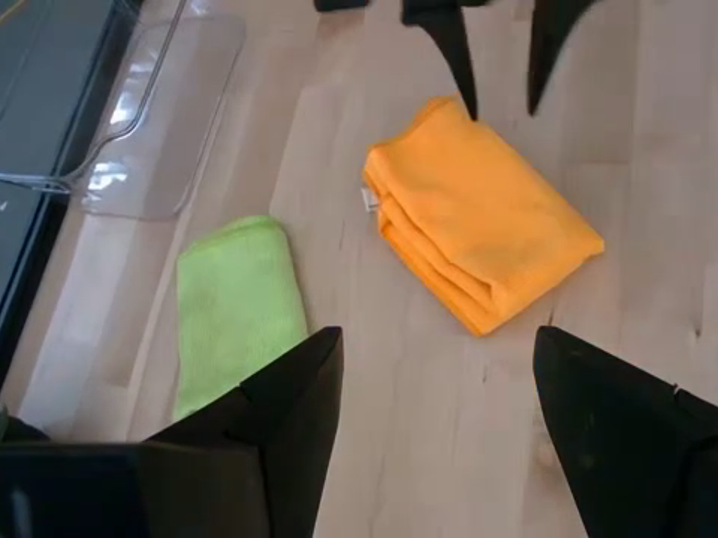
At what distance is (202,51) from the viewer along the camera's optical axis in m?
0.516

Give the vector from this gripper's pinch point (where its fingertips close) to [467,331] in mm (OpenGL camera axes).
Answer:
(58, -23, -226)

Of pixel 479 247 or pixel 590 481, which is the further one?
pixel 479 247

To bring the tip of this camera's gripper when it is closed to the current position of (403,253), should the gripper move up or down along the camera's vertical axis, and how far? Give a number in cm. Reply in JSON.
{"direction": "up", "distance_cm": 3.1}

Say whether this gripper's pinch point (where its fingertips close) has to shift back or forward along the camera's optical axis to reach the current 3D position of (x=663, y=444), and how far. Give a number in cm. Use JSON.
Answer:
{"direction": "back", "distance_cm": 4.7}

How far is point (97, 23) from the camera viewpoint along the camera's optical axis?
56.1 cm

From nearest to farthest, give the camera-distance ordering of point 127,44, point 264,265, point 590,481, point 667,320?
1. point 590,481
2. point 667,320
3. point 264,265
4. point 127,44

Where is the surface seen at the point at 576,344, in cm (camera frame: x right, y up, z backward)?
(4.3, -1.5, -9.3)

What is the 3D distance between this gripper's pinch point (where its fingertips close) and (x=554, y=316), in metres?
0.237

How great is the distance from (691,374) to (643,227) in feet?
0.323

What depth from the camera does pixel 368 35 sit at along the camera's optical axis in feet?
1.464

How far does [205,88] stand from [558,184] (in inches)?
14.06

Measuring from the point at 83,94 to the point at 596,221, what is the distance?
52.9cm

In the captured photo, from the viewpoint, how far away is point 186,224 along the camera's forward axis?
455 millimetres

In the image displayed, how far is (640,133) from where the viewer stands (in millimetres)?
331

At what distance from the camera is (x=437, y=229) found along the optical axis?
331 millimetres

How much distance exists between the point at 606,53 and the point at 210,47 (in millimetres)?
383

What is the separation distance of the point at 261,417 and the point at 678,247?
12.76 inches

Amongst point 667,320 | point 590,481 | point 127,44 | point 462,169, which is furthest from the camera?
point 127,44

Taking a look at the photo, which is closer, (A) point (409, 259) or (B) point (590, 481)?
(B) point (590, 481)

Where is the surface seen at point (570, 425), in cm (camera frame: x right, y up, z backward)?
(4.0, -2.9, -8.7)

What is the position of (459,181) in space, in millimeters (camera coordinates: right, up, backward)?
(73, 62, -343)

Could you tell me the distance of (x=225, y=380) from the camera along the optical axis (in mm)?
370

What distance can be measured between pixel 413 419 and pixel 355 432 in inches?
1.71

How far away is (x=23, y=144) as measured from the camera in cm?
54.7

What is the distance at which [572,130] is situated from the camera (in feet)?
1.148

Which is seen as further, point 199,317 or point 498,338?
point 199,317
